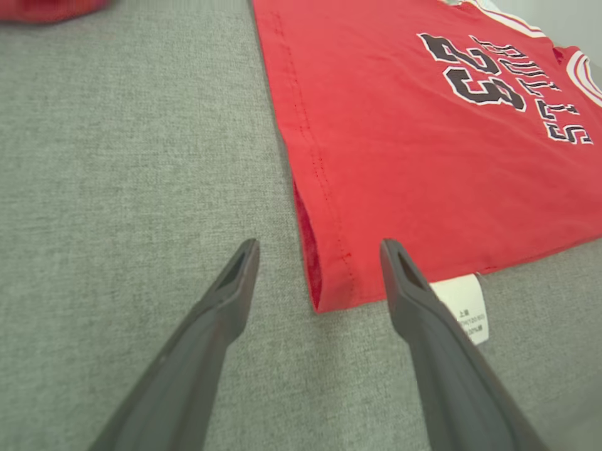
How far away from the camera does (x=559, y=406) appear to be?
0.13 m

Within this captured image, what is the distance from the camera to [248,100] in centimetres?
16.0

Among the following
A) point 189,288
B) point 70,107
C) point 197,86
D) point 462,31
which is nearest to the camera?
point 189,288

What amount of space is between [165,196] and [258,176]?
4.0 cm

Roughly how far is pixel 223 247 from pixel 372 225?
0.219 feet

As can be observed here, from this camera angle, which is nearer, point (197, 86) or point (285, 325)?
point (285, 325)

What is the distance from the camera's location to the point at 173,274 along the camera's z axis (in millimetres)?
112

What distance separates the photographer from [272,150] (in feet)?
0.49

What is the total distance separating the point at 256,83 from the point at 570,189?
0.22 m

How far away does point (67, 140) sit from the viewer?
124 millimetres

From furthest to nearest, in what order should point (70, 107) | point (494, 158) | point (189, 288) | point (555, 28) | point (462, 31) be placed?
1. point (555, 28)
2. point (462, 31)
3. point (494, 158)
4. point (70, 107)
5. point (189, 288)

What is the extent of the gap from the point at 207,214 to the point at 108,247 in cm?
3.7

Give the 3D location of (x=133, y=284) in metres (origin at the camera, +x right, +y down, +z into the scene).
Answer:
(-0.058, 0.021, 0.107)

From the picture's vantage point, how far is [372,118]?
176mm

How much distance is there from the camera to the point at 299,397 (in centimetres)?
10.6

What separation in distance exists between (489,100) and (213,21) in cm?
20.1

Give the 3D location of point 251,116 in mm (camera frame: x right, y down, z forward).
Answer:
(-25, -54, 155)

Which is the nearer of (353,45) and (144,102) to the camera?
(144,102)

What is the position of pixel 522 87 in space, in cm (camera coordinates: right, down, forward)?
(19.7, -12.4, 25.8)

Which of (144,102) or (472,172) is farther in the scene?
(472,172)

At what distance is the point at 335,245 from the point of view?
12.8 centimetres

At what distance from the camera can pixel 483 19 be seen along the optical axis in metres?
0.33

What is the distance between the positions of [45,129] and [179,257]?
3.02 inches
